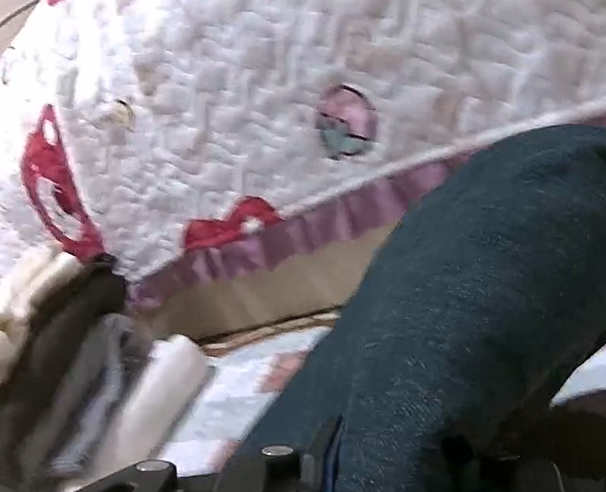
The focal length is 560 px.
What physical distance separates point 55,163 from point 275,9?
440 millimetres

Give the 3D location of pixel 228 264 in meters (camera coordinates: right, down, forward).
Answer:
(-0.091, 0.022, 0.697)

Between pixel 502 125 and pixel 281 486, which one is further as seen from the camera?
pixel 502 125

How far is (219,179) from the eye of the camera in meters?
0.638

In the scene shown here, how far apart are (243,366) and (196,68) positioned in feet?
1.130

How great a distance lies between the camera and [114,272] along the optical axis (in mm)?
710

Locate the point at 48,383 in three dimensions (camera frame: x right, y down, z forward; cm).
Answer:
(-28.7, 14.4, 57.4)

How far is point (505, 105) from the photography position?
0.439 meters

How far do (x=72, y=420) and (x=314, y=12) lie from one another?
48.7 cm

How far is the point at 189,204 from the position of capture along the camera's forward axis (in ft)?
2.224

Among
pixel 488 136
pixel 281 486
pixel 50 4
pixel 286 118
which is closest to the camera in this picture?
pixel 281 486

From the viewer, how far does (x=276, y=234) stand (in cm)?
63.7

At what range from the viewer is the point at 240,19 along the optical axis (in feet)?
1.700

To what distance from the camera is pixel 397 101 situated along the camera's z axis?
48.5cm

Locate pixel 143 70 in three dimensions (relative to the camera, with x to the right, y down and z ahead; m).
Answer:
(-0.185, -0.201, 0.611)

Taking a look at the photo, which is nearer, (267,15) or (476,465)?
(476,465)

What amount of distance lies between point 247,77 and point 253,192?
0.132 m

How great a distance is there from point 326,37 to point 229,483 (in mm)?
459

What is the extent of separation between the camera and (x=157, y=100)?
0.621 m

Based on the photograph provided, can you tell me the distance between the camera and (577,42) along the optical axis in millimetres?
382

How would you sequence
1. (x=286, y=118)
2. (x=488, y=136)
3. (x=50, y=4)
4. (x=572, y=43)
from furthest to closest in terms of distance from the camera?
(x=50, y=4), (x=286, y=118), (x=488, y=136), (x=572, y=43)

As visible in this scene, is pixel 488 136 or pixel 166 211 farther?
pixel 166 211

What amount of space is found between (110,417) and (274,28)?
0.444 m
